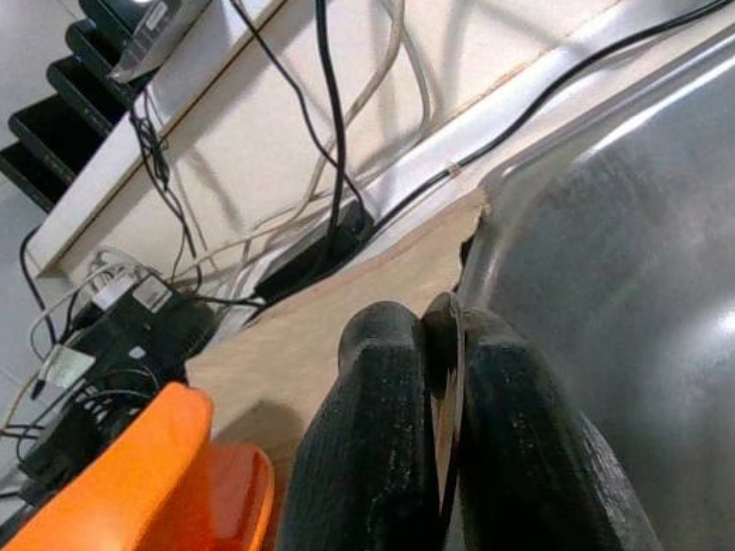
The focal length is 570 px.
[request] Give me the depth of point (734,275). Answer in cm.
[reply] Maybe 36.1 cm.
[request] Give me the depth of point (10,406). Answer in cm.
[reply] Maybe 69.9 cm.
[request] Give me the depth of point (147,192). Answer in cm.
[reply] Maybe 66.3 cm.
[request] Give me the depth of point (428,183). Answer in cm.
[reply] Maybe 48.8 cm.
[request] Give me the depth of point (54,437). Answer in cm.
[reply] Maybe 52.3 cm.
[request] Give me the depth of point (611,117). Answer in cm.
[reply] Maybe 34.9 cm.
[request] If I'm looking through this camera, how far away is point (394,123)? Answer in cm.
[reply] About 50.8 cm from the camera.
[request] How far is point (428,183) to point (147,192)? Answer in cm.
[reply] 35.6 cm or so.
